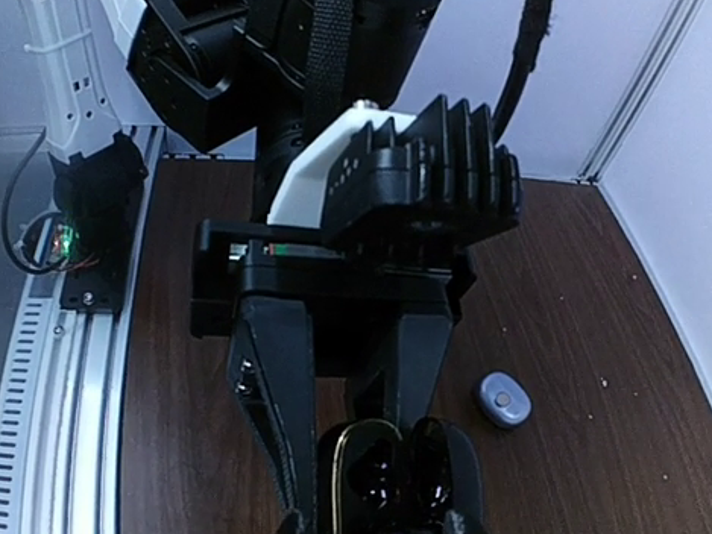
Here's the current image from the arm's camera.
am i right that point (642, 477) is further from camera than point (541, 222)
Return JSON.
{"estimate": false}

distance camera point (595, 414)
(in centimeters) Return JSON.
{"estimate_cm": 52.4}

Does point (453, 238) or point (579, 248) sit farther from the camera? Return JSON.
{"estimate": "point (579, 248)"}

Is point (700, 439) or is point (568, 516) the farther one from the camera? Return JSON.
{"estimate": "point (700, 439)"}

